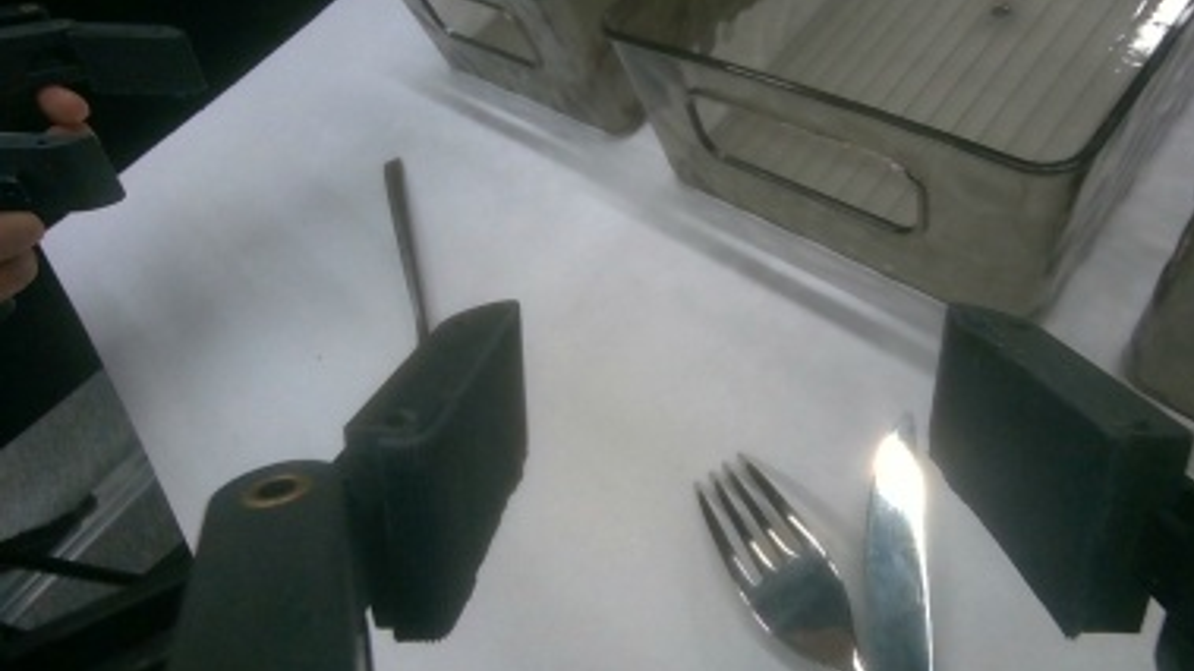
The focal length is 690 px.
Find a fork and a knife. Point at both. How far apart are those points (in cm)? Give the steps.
Fork: at (782, 568), depth ≈ 18.1 cm
Knife: at (896, 559), depth ≈ 17.7 cm
Difference across the image ≈ 2.9 cm
Depth difference = 18.1 − 17.7 = 0.4 cm
Straight-line distance = √(difference across the image² + depth difference²) = √(2.9² + 0.4²) = 2.9 cm
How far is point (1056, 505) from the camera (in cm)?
7.5
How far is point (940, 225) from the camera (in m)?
0.184
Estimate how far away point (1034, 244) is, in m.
0.170
